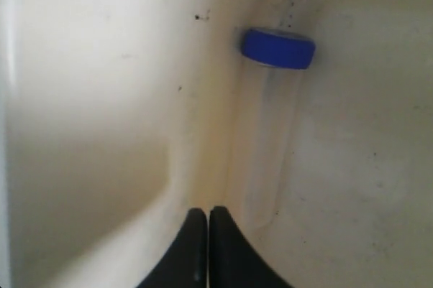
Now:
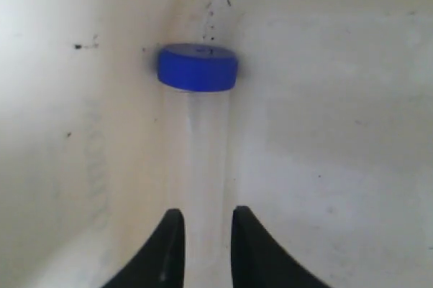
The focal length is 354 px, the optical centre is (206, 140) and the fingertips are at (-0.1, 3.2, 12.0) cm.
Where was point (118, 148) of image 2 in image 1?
[205, 109]
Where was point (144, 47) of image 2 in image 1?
[236, 25]
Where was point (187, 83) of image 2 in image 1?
[270, 58]
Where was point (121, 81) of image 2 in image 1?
[217, 52]
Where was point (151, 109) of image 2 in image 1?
[232, 81]
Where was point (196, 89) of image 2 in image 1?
[277, 64]
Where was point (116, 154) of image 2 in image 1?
[203, 114]
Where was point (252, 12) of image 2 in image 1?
[330, 5]
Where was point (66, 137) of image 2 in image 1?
[178, 90]
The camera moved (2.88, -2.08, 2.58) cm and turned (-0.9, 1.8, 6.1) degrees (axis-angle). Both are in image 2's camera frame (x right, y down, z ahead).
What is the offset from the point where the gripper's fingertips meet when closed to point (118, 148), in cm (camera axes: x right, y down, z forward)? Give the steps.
Same point in image 1: (205, 109)
Lens distortion: small
Corrected for the turn = (205, 109) rotated by (0.9, -1.8, -6.1) degrees = (190, 104)
Parallax in x = 190 - 118 = 72 px
Pixels from centre = 190 - 206 = -16 px
Depth = (focal length * move right - pixels from centre * move ahead) / parallax = (354 * 2.88 - (-16) * 2.58) / 72 = (1019.52 - (-41.28)) / 72 = 1060.8 / 72 = 14.7 cm
Right of the camera = (x - centre x) * depth / focal length = (118 - 206) * 14.7 / 354 = -3.7 cm
Down from the camera = (y - centre y) * depth / focal length = (148 - 140) * 14.7 / 354 = 0.3 cm
From the fingertips = (right, down, depth) - fingertips = (-3.7, 0.3, 14.7) - (-0.1, 3.2, 12.0) = (-3.6, -2.9, 2.7) cm
If I closed now, would that point be between the fingertips? no
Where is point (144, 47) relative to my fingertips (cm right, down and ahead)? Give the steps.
Same point in image 1: (236, 25)
Lens distortion: small
Corrected for the turn = (236, 25) rotated by (0.9, -1.8, -6.1) degrees = (212, 17)
Parallax in x = 212 - 144 = 68 px
Pixels from centre = 212 - 206 = 6 px
Depth = (focal length * move right - pixels from centre * move ahead) / parallax = (354 * 2.88 - 6 * 2.58) / 68 = (1019.52 - 15.48) / 68 = 1004.04 / 68 = 14.8 cm
Right of the camera = (x - centre x) * depth / focal length = (144 - 206) * 14.8 / 354 = -2.6 cm
Down from the camera = (y - centre y) * depth / focal length = (47 - 140) * 14.8 / 354 = -3.9 cm
From the fingertips = (right, down, depth) - fingertips = (-2.6, -3.9, 14.8) - (-0.1, 3.2, 12.0) = (-2.5, -7.1, 2.8) cm
If I closed now, would that point be between the fingertips? no
